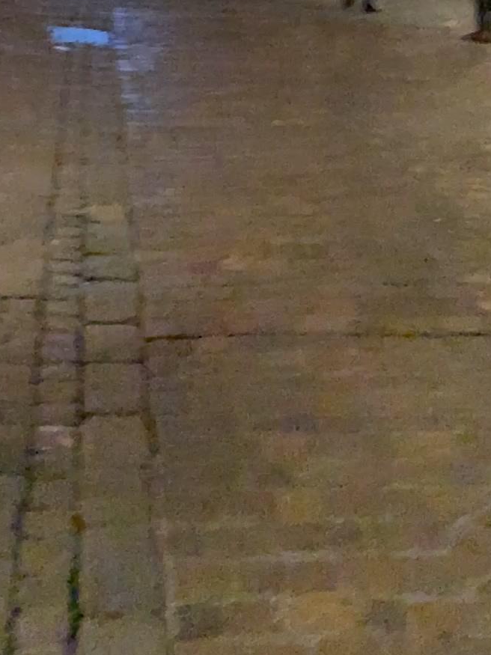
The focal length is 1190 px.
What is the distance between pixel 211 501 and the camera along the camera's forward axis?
95.3 inches

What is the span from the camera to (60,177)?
14.2 feet

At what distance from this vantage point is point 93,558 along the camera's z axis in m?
2.22

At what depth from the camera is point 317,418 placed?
109 inches

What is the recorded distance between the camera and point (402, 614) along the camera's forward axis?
2.14 metres

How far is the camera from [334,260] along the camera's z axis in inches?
147

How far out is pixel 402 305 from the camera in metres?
3.45

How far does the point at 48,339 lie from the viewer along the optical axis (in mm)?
3052
